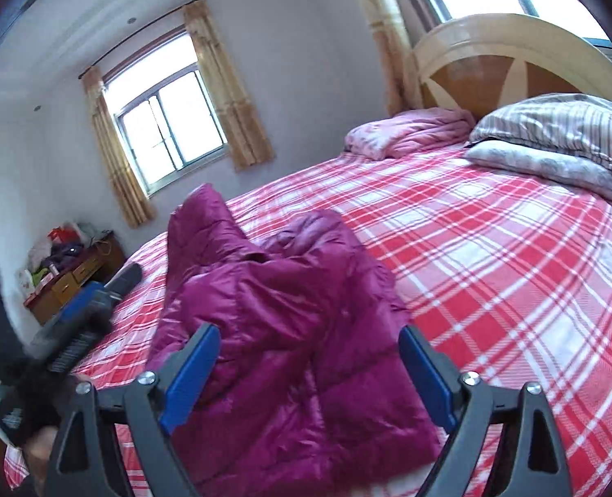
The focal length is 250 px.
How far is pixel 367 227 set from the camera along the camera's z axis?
1.483 feet

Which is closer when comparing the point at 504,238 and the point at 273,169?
the point at 504,238

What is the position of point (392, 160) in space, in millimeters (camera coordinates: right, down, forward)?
(306, -315, 814)

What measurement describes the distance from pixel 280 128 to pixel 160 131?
1.171 metres

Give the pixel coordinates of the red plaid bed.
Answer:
(497, 274)

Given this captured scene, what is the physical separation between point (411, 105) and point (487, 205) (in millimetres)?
1142

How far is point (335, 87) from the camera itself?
1856 mm

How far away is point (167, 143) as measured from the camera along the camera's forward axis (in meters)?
1.971

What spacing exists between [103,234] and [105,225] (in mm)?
111

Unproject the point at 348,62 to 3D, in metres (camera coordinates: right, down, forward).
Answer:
(0.378, -1.669, 1.767)

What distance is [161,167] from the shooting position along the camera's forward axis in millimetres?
2068

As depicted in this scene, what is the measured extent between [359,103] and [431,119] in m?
1.383

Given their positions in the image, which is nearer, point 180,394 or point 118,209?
point 180,394

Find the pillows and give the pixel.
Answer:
[559, 144]

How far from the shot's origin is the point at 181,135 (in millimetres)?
1982

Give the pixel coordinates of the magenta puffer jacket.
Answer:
(289, 340)

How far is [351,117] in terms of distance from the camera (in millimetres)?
1972

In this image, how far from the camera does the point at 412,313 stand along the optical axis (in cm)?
24.0

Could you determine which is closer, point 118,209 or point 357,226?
point 357,226

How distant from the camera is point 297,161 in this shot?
2092 millimetres
